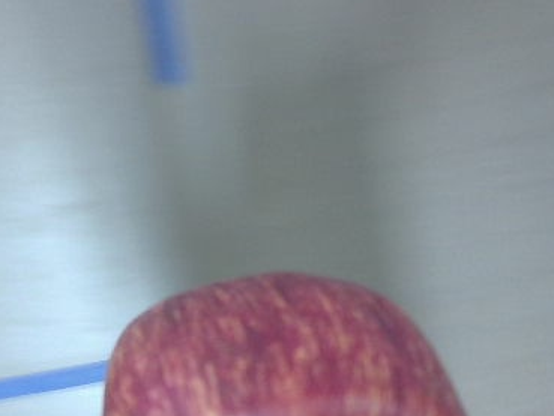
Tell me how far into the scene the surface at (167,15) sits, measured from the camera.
Somewhere near 11.1 inches.
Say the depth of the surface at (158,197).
That's 11.8 inches.
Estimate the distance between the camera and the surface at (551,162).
It's about 12.1 inches away.
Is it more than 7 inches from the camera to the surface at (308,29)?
Yes.
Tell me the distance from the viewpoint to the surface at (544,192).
12.2 inches from the camera.
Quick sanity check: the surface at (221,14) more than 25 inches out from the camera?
No.
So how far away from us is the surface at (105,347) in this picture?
I'd say 12.3 inches.
